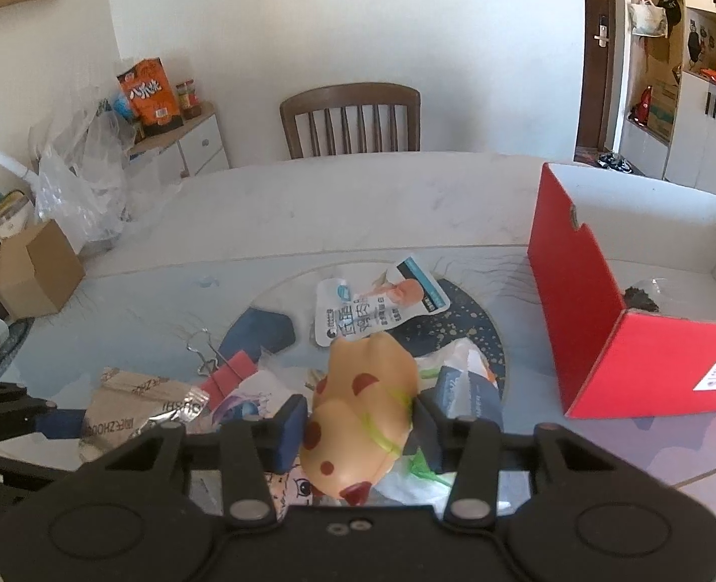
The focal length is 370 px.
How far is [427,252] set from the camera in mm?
403

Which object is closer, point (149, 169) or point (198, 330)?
point (198, 330)

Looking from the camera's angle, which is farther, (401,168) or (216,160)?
(216,160)

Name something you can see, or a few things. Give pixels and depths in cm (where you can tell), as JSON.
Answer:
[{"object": "silver packet", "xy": [139, 409], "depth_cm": 17.1}, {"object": "white-and-blue food pouch", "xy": [370, 308], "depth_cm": 32.5}, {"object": "open red box", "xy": [637, 353], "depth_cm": 17.6}, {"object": "round dark mat", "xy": [476, 318], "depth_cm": 32.2}, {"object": "wooden chair", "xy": [352, 122], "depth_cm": 120.1}, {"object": "cardboard box", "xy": [33, 268]}]

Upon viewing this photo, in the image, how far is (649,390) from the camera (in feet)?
0.64

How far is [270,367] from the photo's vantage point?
0.30 m

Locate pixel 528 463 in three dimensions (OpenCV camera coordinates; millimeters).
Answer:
(43, 43, 80)

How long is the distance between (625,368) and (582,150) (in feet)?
10.45

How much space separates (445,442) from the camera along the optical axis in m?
0.10

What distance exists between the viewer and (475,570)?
0.130ft

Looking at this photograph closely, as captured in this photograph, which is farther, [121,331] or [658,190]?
[121,331]

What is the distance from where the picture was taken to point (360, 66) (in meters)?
1.08

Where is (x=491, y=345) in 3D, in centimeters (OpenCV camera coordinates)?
(11.2, 4.5, 29.8)

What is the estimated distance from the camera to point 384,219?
1.527ft

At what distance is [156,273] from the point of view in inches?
17.19

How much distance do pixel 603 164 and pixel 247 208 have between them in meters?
2.85

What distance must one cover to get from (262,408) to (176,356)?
0.15 meters

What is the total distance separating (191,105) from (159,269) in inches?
37.40
